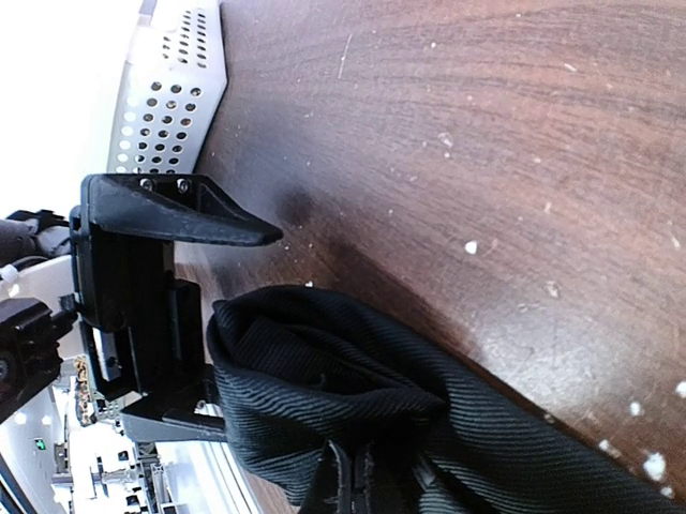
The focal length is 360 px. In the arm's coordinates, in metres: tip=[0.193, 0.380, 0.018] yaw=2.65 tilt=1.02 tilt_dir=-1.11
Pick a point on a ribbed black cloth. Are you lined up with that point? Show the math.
Ribbed black cloth: pixel (354, 361)
Where the gripper would land if lowered straight down: (354, 449)
Offset right in the picture: about 0.003 m
Offset up in the picture: about 0.026 m
Picture right, in the arm's axes = (cos(yaw), sin(yaw)) = (cos(2.65), sin(2.65)) = (-0.882, 0.472)
Picture up, in the arm's axes = (-sin(yaw), cos(yaw)) = (-0.472, -0.882)
Move = offset right * picture right + offset up * picture up = 0.003 * (-0.882, 0.472) + 0.026 * (-0.472, -0.882) = (-0.015, -0.022) m
Target = tip + move = (0.193, 0.380) + (-0.015, -0.022) = (0.178, 0.358) m
Length of the move = sqrt((-0.015)^2 + (-0.022)^2) = 0.027 m
Lined up (within 0.02 m)? 0.027 >= 0.02, so no
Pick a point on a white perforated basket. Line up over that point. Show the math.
White perforated basket: pixel (173, 86)
Where the gripper would land if lowered straight down: (354, 449)
Offset right in the picture: about -0.167 m
Offset up in the picture: about 0.193 m
Picture right, in the arm's axes = (cos(yaw), sin(yaw)) = (cos(2.65), sin(2.65)) = (-0.882, 0.472)
Picture up, in the arm's axes = (-sin(yaw), cos(yaw)) = (-0.472, -0.882)
Move = offset right * picture right + offset up * picture up = -0.167 * (-0.882, 0.472) + 0.193 * (-0.472, -0.882) = (0.056, -0.249) m
Target = tip + move = (0.193, 0.380) + (0.056, -0.249) = (0.249, 0.131) m
Length of the move = sqrt(0.056^2 + (-0.249)^2) = 0.255 m
Lined up before the move (within 0.02 m)? 0.255 >= 0.02, so no
